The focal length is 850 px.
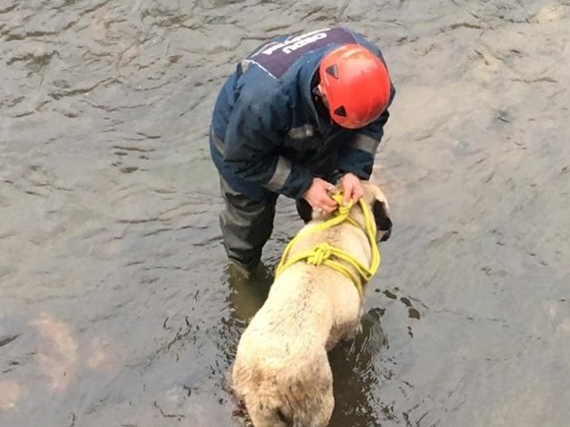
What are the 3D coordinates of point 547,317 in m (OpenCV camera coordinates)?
(1.83, 0.72, 5.72)

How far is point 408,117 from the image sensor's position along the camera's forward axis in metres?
7.06

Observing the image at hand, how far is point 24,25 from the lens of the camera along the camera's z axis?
312 inches

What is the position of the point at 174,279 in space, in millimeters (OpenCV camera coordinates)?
(-786, 483, 6258)

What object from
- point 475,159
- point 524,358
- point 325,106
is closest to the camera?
point 325,106

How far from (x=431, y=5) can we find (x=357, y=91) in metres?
3.93

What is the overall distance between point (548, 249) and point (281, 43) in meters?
2.55

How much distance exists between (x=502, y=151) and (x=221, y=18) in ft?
9.38

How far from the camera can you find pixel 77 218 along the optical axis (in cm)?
664

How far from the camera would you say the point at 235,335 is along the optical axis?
5.95 meters

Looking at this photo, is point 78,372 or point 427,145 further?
point 427,145

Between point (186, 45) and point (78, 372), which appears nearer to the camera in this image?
point (78, 372)

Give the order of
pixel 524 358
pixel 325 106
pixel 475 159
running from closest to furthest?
pixel 325 106 < pixel 524 358 < pixel 475 159

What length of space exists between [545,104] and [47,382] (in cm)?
442

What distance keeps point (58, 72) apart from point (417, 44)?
3.10 metres

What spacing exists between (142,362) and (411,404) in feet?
6.02

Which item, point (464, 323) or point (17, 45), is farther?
point (17, 45)

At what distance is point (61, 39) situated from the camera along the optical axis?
779cm

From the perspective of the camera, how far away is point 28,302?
6.19 meters

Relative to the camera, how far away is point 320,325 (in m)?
4.58

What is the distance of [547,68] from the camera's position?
7.23 m

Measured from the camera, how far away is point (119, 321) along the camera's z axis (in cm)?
605

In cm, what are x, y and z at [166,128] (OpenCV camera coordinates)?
(-95, -69, 715)
